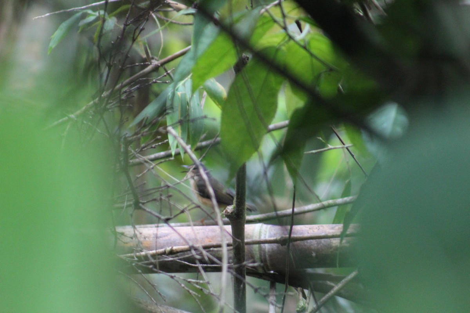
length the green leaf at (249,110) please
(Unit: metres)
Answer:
Approximately 0.182 m
